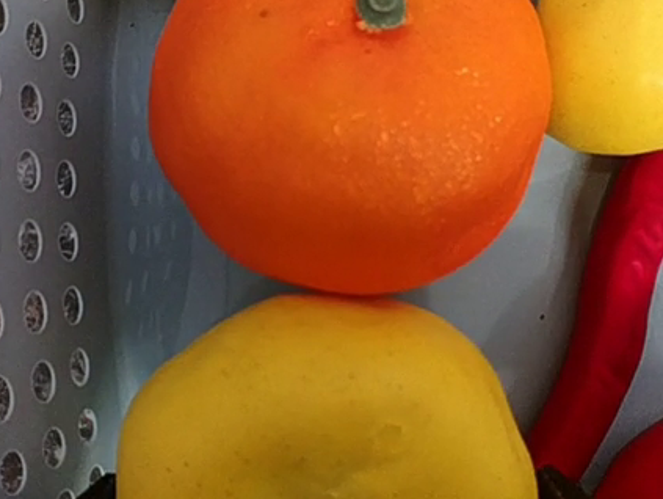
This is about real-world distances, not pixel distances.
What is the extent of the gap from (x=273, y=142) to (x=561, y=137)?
6.6 cm

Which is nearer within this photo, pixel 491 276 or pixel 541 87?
pixel 541 87

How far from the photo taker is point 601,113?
0.308 ft

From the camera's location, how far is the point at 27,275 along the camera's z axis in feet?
0.322

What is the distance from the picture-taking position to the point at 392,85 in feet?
0.227

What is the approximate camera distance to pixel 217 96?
0.073 meters

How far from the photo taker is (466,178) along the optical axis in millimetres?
76

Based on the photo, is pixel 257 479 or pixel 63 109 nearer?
pixel 257 479

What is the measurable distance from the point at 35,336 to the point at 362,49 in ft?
0.281

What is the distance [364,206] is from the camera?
0.075 m

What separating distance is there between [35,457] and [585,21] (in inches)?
5.42

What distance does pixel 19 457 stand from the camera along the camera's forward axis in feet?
0.288

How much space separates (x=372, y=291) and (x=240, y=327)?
22 millimetres

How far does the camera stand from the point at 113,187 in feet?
0.443

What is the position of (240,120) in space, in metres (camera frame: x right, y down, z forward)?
(-0.013, -0.018, 0.072)

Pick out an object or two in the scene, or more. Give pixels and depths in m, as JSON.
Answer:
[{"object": "orange ball", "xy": [356, 99], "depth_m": 0.069}, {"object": "long red chili", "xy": [613, 311], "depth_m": 0.118}]

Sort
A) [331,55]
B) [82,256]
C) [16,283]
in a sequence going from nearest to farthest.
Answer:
[331,55] < [16,283] < [82,256]

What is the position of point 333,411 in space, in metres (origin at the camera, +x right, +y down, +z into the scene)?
(0.000, 0.022, 0.072)
